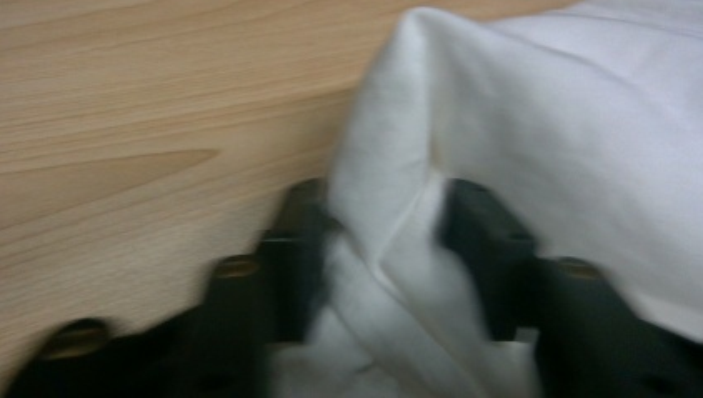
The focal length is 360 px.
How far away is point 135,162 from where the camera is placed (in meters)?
0.115

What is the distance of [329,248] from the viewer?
98mm

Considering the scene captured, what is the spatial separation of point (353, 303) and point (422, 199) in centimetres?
3.7

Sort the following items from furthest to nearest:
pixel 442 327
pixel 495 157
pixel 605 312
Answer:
pixel 495 157 > pixel 442 327 > pixel 605 312

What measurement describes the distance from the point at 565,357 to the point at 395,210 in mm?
53

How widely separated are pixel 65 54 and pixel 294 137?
0.290 feet

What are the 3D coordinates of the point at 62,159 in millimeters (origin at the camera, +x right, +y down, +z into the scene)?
(-91, -13, 112)

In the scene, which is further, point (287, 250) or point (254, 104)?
point (254, 104)

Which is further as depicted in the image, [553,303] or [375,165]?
[375,165]

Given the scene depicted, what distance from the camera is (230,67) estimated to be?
0.451ft

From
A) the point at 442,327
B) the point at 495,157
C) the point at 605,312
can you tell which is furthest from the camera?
the point at 495,157

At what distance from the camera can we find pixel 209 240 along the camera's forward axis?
108 mm

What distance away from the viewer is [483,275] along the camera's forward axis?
0.082m

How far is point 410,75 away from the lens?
0.102m

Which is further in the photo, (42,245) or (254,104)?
(254,104)

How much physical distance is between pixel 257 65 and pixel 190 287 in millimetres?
86

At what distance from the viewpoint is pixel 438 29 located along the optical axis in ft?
0.357

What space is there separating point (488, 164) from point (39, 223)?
138mm

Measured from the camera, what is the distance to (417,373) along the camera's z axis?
0.087 m

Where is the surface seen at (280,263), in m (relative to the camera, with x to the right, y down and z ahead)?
(-0.015, 0.014, 0.077)

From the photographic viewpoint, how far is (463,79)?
0.111 m

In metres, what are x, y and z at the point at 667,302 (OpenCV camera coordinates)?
(0.094, 0.031, 0.107)

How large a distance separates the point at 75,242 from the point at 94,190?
1.7 cm
